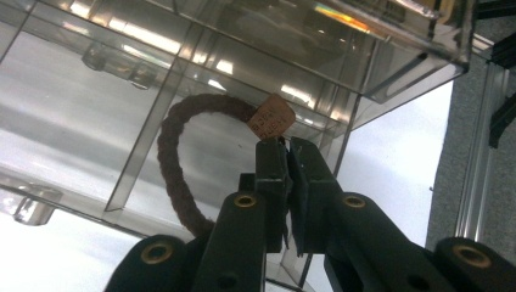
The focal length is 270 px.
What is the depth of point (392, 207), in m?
0.167
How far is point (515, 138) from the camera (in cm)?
101.7
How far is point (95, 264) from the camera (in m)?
0.133
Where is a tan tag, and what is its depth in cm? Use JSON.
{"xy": [270, 119], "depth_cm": 12.5}
